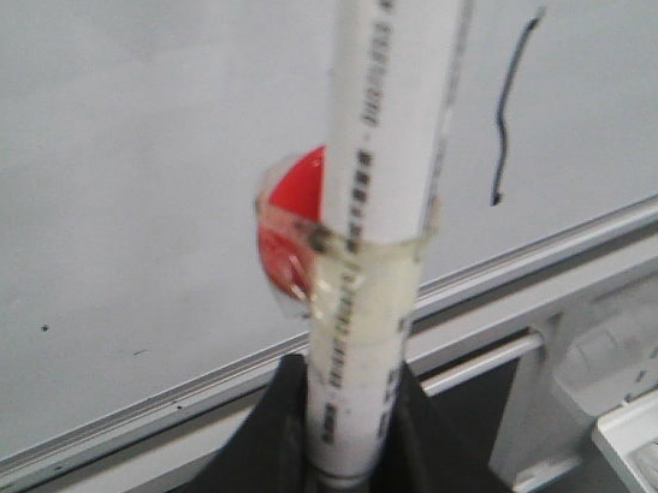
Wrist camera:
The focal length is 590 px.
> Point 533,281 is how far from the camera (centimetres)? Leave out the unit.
32.3
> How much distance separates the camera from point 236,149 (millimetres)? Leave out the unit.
175
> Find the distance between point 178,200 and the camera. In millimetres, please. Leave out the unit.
179
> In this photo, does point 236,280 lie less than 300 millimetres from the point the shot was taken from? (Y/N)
Y
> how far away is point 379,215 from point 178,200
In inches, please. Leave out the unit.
4.7
